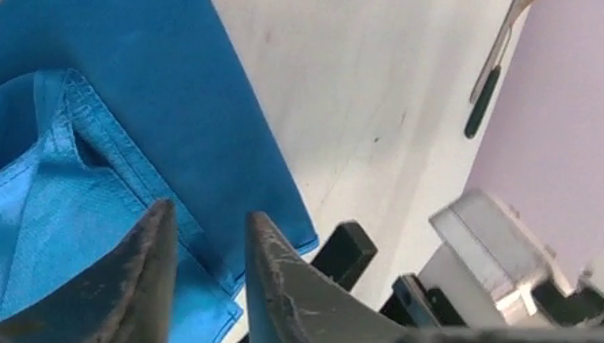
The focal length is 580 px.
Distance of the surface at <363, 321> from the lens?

Approximately 8.0 cm.

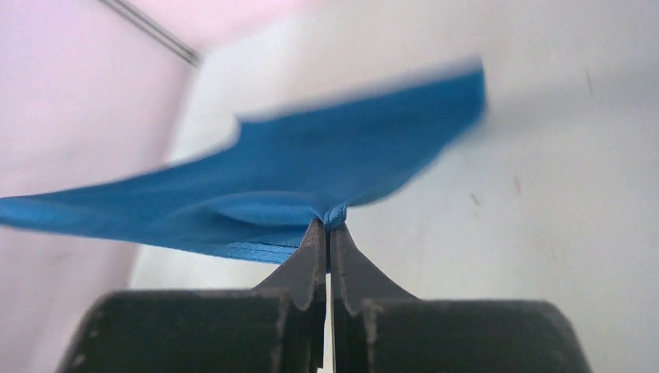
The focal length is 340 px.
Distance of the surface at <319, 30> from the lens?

Approximately 68.7 cm.

